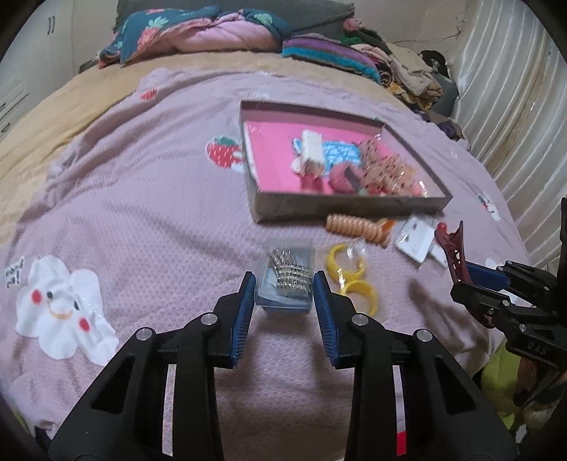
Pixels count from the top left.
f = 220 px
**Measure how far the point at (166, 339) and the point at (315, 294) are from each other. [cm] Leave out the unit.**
7.4

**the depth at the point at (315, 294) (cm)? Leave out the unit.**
10.7

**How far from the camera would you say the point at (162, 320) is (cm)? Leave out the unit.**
13.3

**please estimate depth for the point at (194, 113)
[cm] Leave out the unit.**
30.4

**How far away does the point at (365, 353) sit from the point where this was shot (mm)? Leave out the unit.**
60

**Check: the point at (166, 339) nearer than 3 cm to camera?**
no

